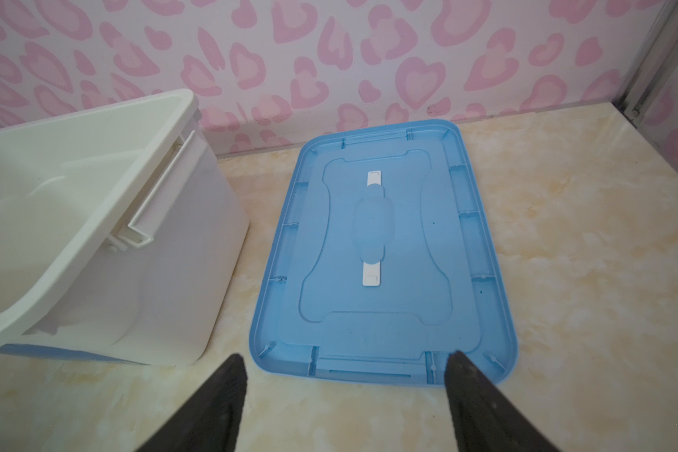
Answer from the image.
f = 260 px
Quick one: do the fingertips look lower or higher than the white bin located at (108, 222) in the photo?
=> lower
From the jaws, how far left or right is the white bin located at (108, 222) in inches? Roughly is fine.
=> 6 to the left
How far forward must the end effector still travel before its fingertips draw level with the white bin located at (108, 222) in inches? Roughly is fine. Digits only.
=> 4
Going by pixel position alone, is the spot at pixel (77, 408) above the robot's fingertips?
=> no
